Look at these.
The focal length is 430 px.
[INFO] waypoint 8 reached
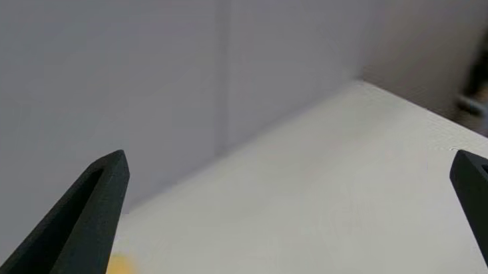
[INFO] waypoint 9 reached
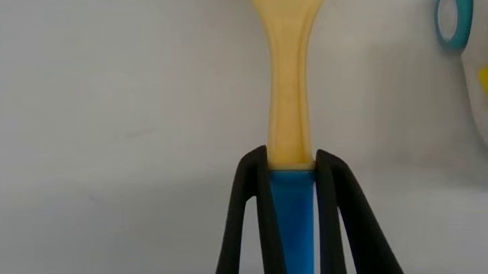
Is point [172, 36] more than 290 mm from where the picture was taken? No
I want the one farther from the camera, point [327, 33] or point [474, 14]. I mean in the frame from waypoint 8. Point [474, 14]
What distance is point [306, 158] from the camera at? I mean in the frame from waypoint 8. 676 mm
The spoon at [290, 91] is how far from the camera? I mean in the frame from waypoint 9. 125 mm
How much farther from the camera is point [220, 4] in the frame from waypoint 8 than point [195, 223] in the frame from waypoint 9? 331 mm
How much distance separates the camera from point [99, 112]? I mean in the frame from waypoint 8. 466 mm
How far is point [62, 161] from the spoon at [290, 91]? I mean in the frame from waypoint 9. 114 mm
